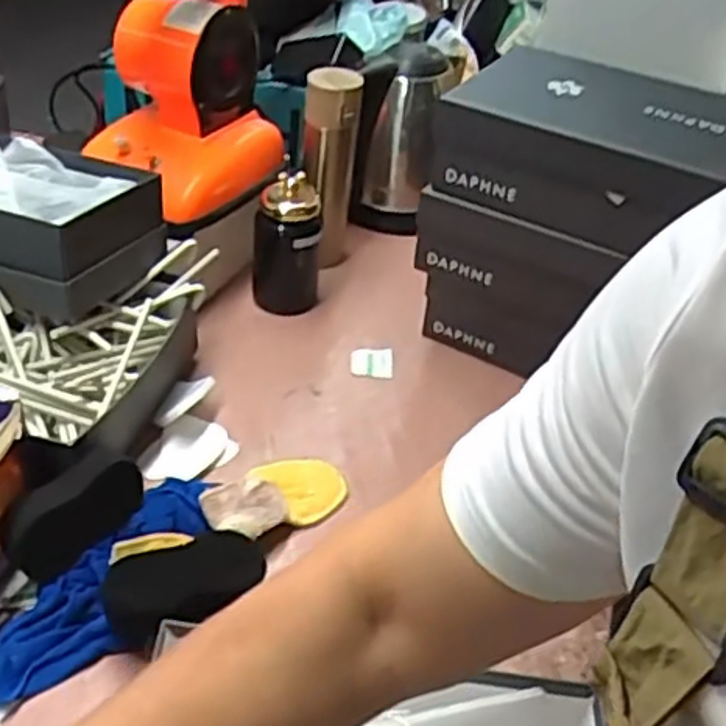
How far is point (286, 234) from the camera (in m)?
0.989
